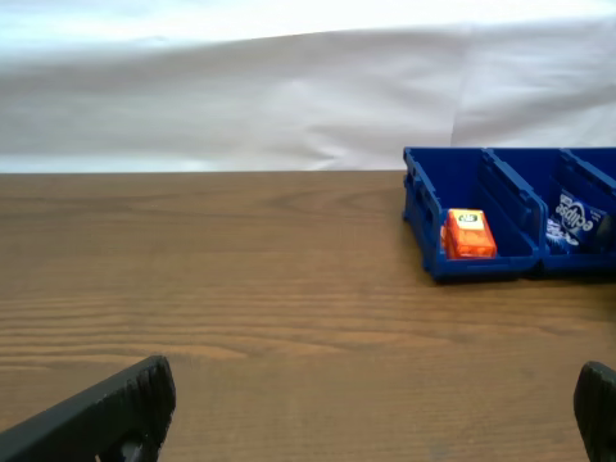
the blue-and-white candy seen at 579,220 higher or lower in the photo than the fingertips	higher
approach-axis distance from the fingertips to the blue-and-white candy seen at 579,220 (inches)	14
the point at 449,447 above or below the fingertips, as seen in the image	below
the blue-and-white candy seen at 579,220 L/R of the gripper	right
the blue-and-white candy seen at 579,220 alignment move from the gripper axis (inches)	right: 8, down: 5
